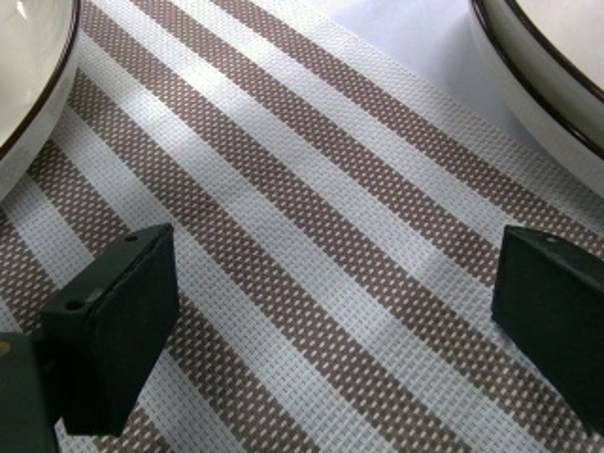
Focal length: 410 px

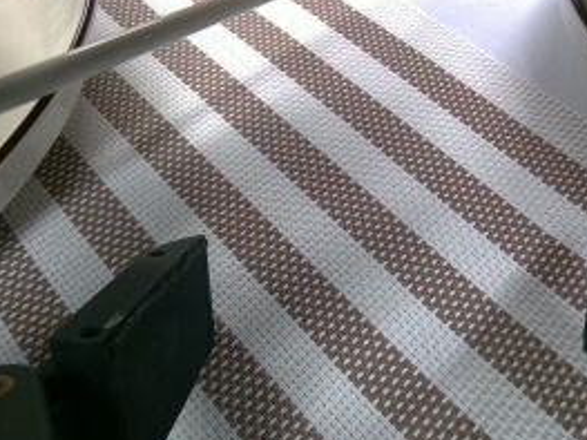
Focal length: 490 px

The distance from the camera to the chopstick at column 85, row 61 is 9.7 cm.
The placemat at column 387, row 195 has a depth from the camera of 11.6 cm.
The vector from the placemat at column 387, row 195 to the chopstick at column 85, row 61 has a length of 6.8 cm.
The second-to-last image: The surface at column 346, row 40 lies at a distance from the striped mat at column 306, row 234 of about 8.2 cm.
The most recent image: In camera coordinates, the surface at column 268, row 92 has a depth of 13.7 cm.
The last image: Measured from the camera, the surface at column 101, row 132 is 13.5 cm away.
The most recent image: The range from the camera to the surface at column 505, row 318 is 9.7 cm.
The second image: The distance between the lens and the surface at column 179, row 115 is 13.6 cm.
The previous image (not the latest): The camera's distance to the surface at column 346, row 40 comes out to 14.9 cm.
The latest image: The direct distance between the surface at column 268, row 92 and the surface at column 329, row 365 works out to 7.7 cm.
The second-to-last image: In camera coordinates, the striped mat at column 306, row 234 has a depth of 11.1 cm.
